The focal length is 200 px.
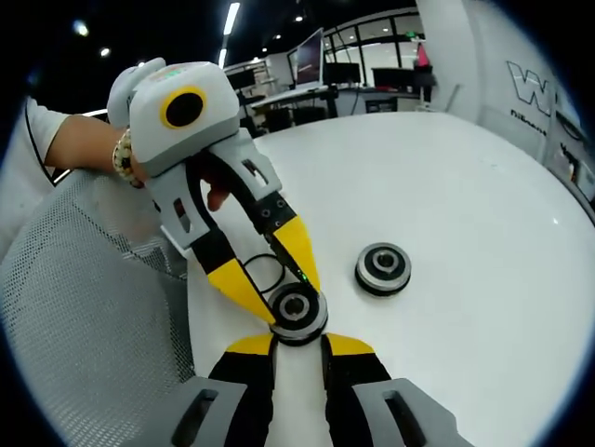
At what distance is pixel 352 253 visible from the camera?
0.17 m

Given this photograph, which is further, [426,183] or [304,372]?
[426,183]

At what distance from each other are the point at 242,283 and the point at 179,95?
0.369 feet

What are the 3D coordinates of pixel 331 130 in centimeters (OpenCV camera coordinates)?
(8.1, -27.3, 44.7)

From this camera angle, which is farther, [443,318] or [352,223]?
[352,223]

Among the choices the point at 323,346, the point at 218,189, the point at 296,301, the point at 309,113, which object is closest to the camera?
the point at 323,346

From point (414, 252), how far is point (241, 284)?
0.14 metres

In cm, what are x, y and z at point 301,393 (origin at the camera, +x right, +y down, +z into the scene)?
(0.1, 9.7, 9.4)

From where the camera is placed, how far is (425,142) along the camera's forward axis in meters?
0.34

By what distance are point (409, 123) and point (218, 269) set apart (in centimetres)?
65.0

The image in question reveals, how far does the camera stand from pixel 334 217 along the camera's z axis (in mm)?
203

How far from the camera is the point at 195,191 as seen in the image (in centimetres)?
12.1

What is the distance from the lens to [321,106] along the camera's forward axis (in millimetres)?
2153

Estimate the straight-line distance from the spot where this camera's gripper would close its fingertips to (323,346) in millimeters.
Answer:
28

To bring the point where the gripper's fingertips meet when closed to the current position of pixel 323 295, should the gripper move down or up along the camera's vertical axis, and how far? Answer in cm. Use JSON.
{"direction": "up", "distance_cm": 2.4}

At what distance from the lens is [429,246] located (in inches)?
6.06

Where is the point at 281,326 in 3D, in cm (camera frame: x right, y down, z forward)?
(-1.1, 5.5, 11.2)

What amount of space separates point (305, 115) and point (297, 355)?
2.91 m

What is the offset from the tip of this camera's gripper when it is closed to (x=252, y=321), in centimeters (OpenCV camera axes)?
(-4.0, 0.2, 1.0)

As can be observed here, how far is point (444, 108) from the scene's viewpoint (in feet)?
4.20

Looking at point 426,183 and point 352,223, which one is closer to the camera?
point 352,223

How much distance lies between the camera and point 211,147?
11.6 cm

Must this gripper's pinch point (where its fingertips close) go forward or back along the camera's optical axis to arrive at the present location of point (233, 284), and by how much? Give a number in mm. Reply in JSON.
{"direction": "back", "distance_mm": 20}

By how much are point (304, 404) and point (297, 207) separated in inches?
7.69

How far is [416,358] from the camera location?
9.3cm

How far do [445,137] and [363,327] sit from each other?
543 millimetres

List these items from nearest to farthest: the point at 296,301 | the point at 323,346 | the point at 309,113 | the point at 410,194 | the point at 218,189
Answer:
1. the point at 323,346
2. the point at 296,301
3. the point at 218,189
4. the point at 410,194
5. the point at 309,113
